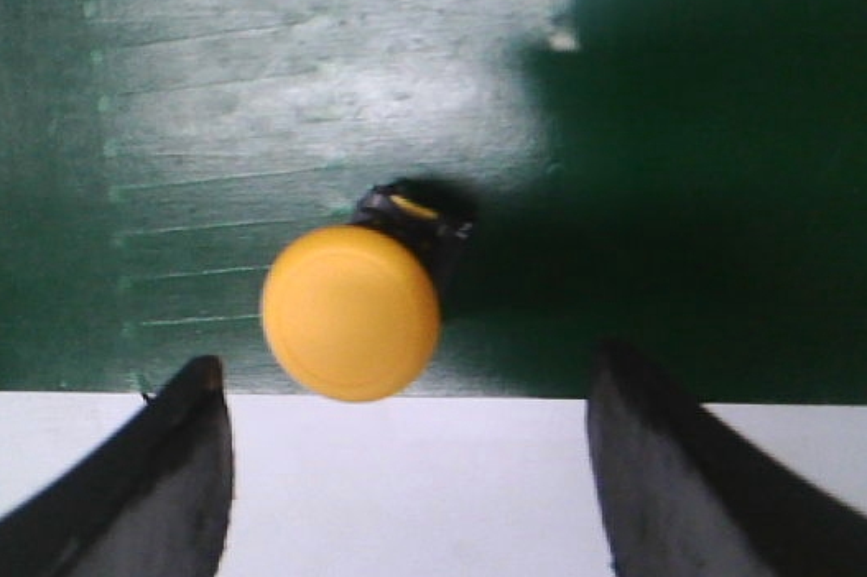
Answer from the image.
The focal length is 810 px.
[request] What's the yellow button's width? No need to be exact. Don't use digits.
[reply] Four centimetres
